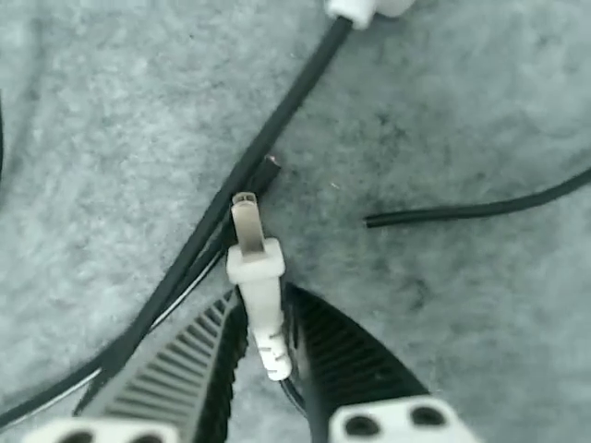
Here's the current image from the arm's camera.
The z-distance from the camera to the two-prong plug at (x=256, y=268) is 11 centimetres.
Of the surface at (x=181, y=119) and the surface at (x=187, y=401), the camera is farther from the surface at (x=181, y=119).
The camera sees the surface at (x=237, y=413) at a depth of 14 centimetres.
Relative to the camera, the surface at (x=259, y=137) sits at a depth of 13 centimetres.
Along the camera's viewing axis, the surface at (x=359, y=101) is 13 centimetres out.
Relative to the camera, the surface at (x=431, y=330) sits at a depth of 14 centimetres.
